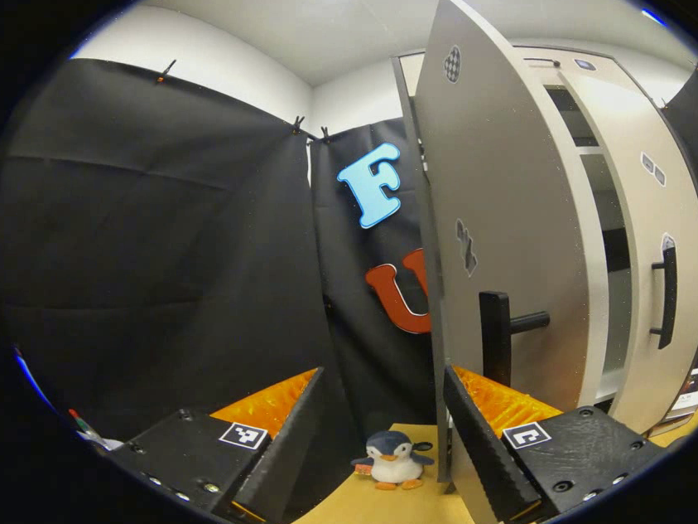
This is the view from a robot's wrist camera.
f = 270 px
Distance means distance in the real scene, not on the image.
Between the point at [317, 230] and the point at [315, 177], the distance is 25.9 centimeters.
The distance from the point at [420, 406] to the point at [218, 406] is 73.4 centimeters.
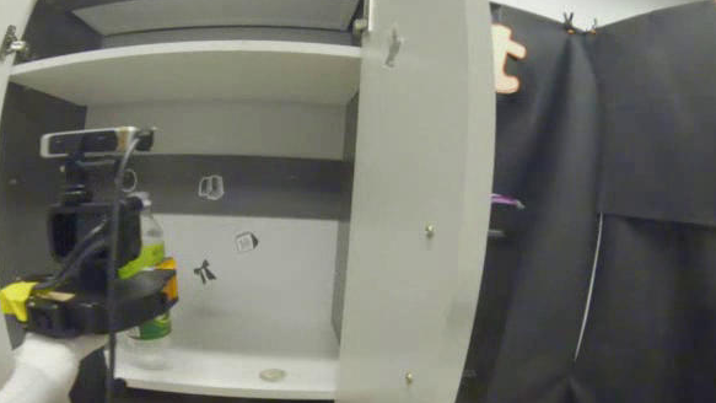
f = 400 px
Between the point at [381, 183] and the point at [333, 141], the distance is 35.5 centimeters.
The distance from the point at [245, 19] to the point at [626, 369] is 128.2 centimeters.
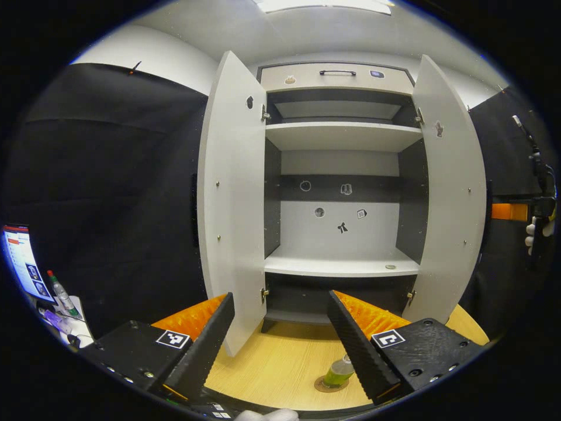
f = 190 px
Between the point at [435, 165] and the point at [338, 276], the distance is 41.7 centimeters.
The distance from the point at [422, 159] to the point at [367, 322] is 53.4 centimeters.
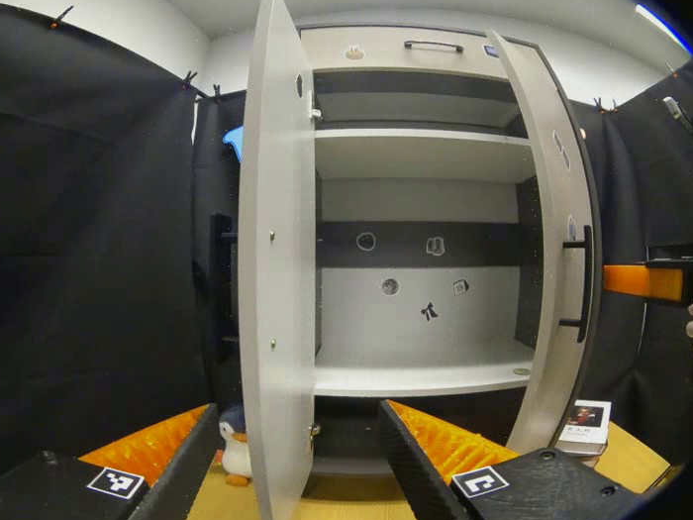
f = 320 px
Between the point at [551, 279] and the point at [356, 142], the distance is 39.2 centimeters.
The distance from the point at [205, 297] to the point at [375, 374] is 74.3 centimeters.
